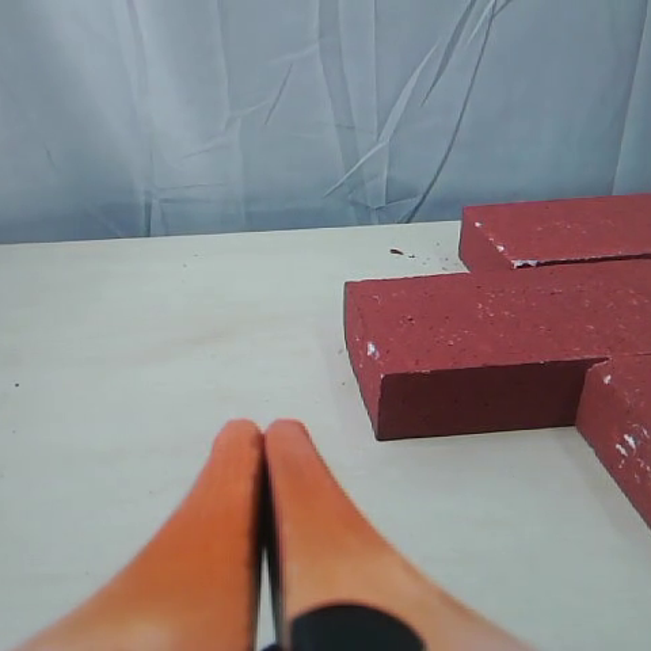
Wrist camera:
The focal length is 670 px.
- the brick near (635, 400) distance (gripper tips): 12.0 in
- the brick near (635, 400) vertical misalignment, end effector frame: down: 4.0 in
